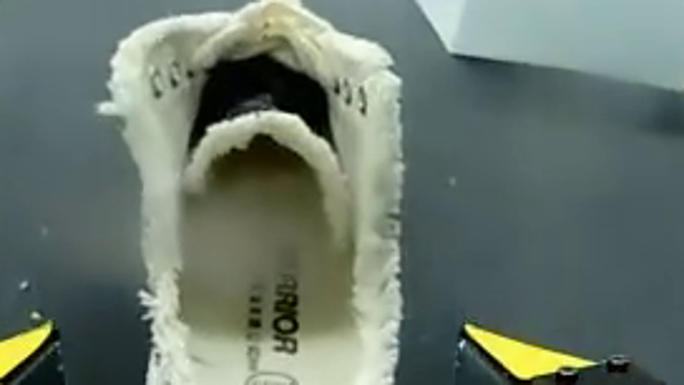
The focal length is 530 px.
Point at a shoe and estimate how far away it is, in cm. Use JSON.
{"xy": [230, 265], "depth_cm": 19.1}
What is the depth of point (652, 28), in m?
0.384
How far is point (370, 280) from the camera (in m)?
0.151
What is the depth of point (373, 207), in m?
0.156
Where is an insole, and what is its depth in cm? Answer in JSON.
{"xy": [270, 320], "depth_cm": 17.9}
